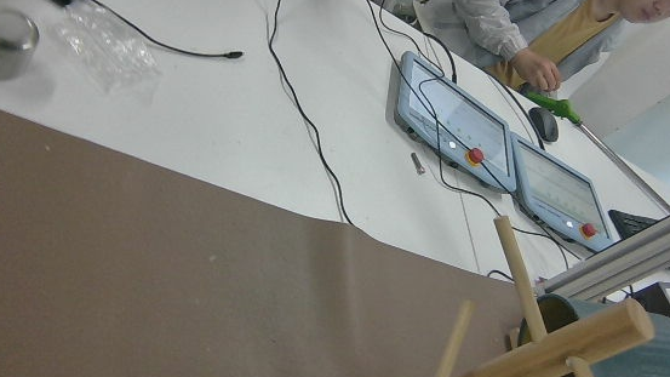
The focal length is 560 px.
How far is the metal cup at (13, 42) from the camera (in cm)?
59.3
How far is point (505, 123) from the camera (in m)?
1.256
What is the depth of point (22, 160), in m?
0.443
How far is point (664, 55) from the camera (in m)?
2.530
